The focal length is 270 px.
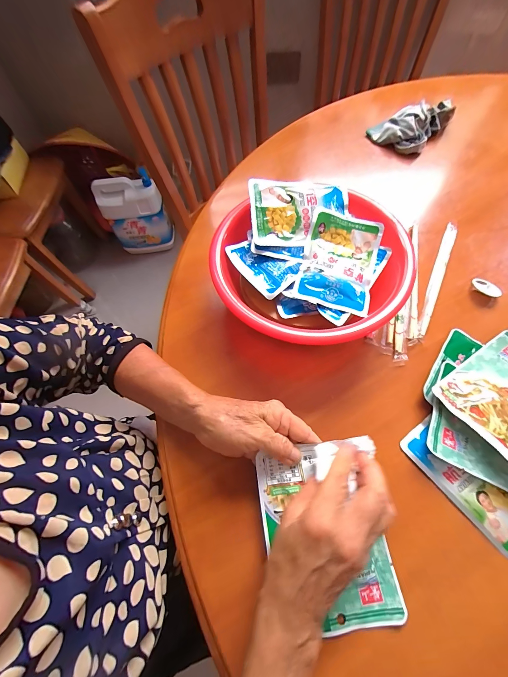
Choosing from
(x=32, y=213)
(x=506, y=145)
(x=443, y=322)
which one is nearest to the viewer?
(x=443, y=322)

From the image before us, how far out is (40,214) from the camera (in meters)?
0.947

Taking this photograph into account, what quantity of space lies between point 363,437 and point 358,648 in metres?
0.168

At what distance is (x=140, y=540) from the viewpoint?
0.261 metres

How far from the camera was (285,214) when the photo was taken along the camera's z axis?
338 millimetres

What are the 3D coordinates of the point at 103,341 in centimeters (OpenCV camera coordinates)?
(-17.2, 0.4, 30.6)

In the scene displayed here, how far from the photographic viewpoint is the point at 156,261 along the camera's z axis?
1408 mm

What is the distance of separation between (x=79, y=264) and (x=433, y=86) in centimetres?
149.9

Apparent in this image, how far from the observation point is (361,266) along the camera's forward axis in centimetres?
32.5

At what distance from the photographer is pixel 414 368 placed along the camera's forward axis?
0.317 meters

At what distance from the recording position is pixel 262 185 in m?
0.339

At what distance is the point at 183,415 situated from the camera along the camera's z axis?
0.848ft

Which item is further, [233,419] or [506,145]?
[506,145]

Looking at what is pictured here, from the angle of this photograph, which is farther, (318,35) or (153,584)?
(318,35)

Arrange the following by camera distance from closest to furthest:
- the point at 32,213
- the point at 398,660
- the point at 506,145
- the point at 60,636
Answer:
the point at 60,636, the point at 398,660, the point at 506,145, the point at 32,213

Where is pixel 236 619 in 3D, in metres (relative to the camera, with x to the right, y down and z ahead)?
(-0.015, 0.247, 0.234)

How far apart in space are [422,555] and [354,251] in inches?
12.74

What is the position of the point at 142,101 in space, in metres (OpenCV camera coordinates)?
(-0.248, -0.531, 0.597)

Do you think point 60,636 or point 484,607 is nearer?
point 60,636

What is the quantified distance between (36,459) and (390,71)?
152.1cm

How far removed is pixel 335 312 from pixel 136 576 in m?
0.317

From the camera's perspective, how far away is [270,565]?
0.204m

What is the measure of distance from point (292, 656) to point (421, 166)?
2.208ft
